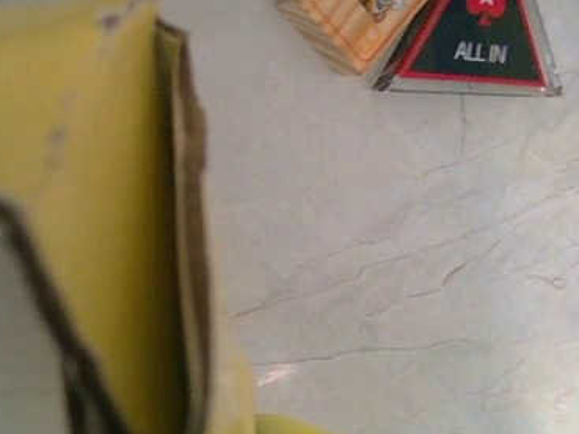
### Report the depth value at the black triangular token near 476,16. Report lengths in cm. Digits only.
19.6

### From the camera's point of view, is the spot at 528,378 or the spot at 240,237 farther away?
spot at 528,378

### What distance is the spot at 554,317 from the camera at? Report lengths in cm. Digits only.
25.0

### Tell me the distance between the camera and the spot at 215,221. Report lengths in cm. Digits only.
18.1

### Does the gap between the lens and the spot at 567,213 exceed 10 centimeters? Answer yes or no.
Yes.

